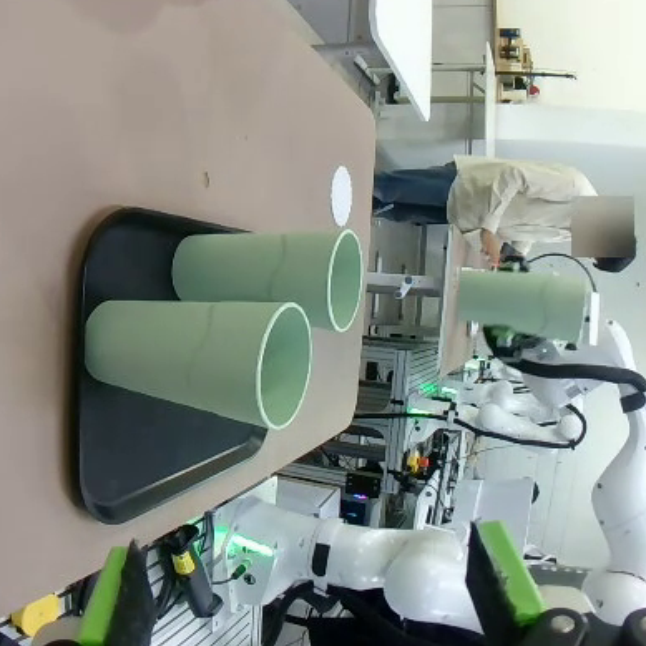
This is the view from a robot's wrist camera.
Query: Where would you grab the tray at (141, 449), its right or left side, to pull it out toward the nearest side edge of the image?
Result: left
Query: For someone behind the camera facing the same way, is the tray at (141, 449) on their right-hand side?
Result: no
